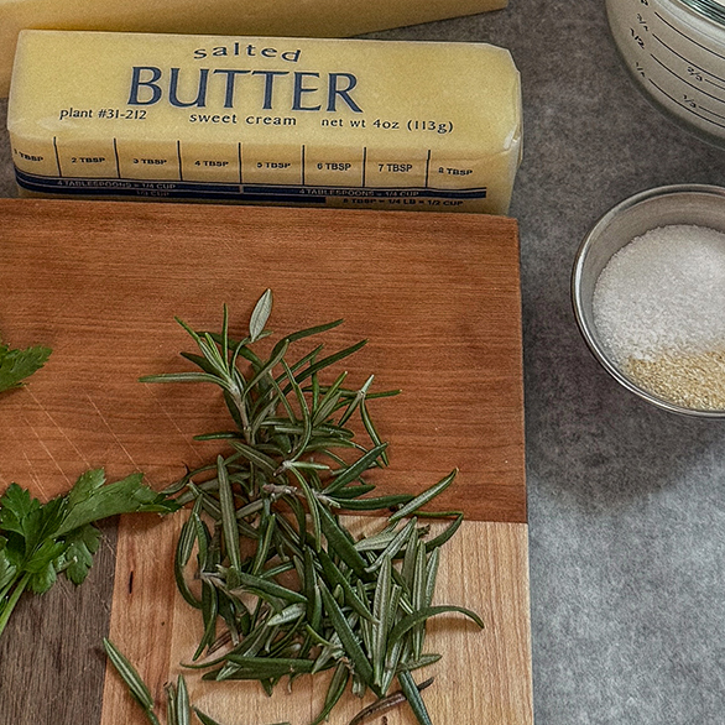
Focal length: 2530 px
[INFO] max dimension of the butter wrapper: 12.3 cm
